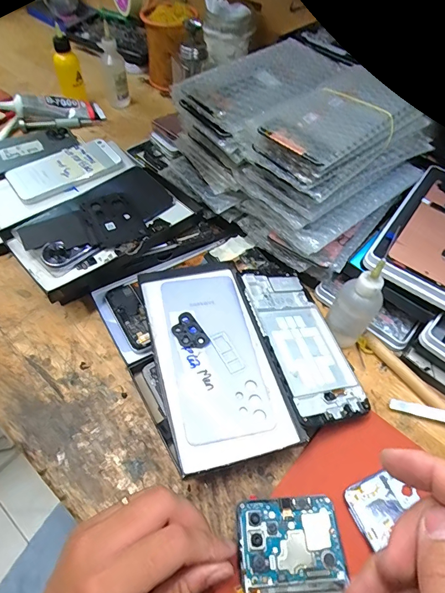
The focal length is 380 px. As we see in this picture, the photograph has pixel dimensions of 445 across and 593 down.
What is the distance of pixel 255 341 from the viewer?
1.119 ft

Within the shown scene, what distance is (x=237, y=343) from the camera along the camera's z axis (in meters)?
0.34

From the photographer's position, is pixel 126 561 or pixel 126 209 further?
pixel 126 209

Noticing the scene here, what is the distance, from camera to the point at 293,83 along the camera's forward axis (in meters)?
0.37

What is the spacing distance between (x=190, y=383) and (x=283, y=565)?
13.8cm

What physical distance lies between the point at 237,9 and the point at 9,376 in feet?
1.64

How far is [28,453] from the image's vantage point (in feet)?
0.96

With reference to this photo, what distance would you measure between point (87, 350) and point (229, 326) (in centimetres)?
13.2

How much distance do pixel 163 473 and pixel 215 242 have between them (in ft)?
0.77

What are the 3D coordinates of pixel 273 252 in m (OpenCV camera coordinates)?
(0.052, -0.045, 0.385)

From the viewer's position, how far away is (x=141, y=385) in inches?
12.73

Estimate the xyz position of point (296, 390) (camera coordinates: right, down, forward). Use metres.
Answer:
(0.058, 0.074, 0.296)

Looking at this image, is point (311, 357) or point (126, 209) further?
point (126, 209)

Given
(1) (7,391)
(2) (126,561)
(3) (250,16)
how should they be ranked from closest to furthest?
(2) (126,561) < (1) (7,391) < (3) (250,16)

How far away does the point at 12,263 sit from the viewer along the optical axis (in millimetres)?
398

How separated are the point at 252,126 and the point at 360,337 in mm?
216

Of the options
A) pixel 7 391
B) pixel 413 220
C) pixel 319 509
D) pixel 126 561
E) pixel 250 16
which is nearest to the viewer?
pixel 126 561

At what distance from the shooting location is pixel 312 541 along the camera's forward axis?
10.13 inches

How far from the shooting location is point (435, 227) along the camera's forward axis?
36.2 centimetres

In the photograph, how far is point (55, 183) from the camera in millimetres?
416

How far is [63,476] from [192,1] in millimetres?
644

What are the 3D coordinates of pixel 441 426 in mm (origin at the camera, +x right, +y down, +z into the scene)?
(186, 111, 322)

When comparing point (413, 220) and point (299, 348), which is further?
point (413, 220)
